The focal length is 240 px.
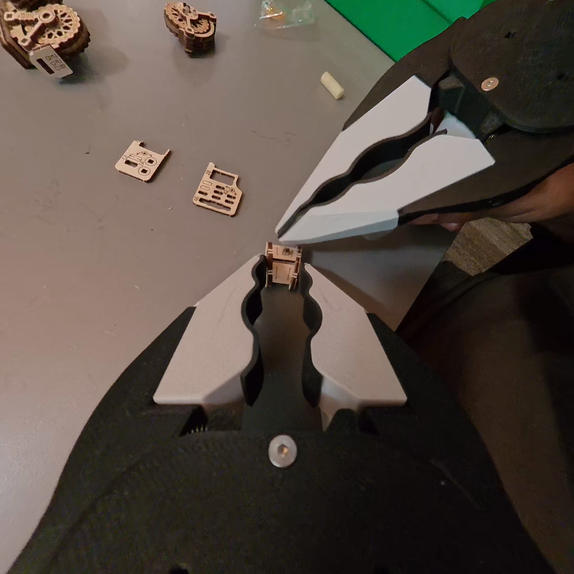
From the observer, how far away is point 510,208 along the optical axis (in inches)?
5.52

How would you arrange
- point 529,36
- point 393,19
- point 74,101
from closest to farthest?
point 529,36 < point 74,101 < point 393,19

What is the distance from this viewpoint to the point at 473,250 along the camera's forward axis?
130.2 centimetres

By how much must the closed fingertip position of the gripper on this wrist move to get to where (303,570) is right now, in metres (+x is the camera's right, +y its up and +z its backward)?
(0.002, -0.058, 0.116)

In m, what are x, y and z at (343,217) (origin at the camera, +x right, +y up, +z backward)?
(0.028, 0.035, -0.121)

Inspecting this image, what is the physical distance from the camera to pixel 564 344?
0.432 ft

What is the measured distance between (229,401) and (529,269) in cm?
32.1

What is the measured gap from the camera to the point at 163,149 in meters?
0.169

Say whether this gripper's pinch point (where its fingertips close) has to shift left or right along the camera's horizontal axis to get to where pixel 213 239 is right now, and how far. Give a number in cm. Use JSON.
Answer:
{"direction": "left", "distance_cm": 4.7}

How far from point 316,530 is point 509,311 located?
0.192m

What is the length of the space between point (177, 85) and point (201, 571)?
267 millimetres

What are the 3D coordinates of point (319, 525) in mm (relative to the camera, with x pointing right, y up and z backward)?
(5, -40, -41)

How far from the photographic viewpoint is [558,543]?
9.5 centimetres

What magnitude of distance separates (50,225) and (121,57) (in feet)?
0.505

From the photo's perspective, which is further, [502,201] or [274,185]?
[274,185]

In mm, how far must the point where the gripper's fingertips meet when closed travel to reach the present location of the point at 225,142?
112

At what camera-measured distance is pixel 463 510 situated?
1.67 inches

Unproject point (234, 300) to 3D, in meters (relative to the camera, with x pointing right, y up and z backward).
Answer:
(-0.022, -0.005, -0.099)

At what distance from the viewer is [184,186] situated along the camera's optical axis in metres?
0.164

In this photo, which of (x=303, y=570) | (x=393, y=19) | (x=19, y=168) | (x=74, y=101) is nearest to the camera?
(x=303, y=570)

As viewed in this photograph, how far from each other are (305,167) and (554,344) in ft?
0.645

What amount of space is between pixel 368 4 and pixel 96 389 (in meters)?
0.431

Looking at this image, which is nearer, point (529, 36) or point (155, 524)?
point (155, 524)

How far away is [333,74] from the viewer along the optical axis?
247mm

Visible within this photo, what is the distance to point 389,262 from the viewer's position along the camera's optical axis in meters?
0.184

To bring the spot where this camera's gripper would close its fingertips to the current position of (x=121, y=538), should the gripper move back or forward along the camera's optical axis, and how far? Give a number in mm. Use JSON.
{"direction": "back", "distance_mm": 113}

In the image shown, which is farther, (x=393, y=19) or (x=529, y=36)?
(x=393, y=19)
